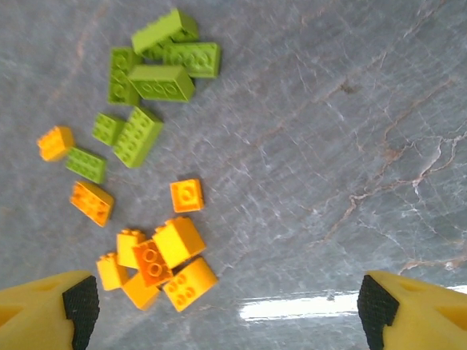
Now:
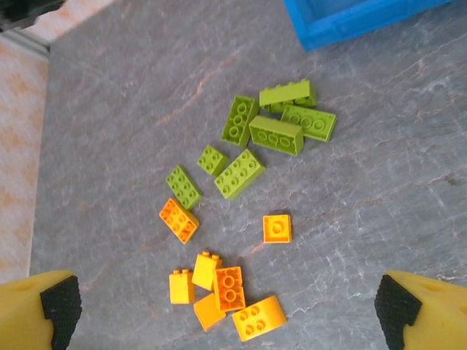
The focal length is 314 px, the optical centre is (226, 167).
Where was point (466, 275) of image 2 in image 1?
[376, 189]
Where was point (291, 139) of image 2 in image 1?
[174, 83]
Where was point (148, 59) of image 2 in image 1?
[21, 30]
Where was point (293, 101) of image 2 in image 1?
[171, 39]
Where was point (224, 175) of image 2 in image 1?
[120, 142]
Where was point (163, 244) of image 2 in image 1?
[86, 231]
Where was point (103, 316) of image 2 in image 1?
hidden
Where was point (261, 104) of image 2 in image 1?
[137, 51]
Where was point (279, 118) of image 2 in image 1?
[161, 63]
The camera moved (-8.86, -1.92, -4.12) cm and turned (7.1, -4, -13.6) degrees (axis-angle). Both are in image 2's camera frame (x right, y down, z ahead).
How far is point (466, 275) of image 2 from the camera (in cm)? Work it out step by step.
Match in image 1: (376, 189)
Lens distortion: small
With the camera's turn undone = (376, 189) rotated by (-7.1, 4, 13.6) degrees = (393, 270)
Disparity in x = 393 − 466 = -73 px
Pixels from centre = 393 − 226 = 167 px
Depth = (focal length × move right − pixels from centre × move ahead) / disparity = (314 × (-8.86) − 167 × (-4.12)) / (-73) = (-2782.04 − (-688.04)) / (-73) = -2094 / (-73) = 28.7 cm
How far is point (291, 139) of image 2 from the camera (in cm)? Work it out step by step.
Match in image 1: (174, 83)
Lens distortion: small
With the camera's turn undone = (174, 83) rotated by (-7.1, 4, 13.6) degrees = (213, 117)
Disparity in x = 213 − 291 = -78 px
Pixels from centre = 213 − 226 = -13 px
Depth = (focal length × move right − pixels from centre × move ahead) / disparity = (314 × (-8.86) − (-13) × (-4.12)) / (-78) = (-2782.04 − 53.56) / (-78) = -2835.6 / (-78) = 36.4 cm
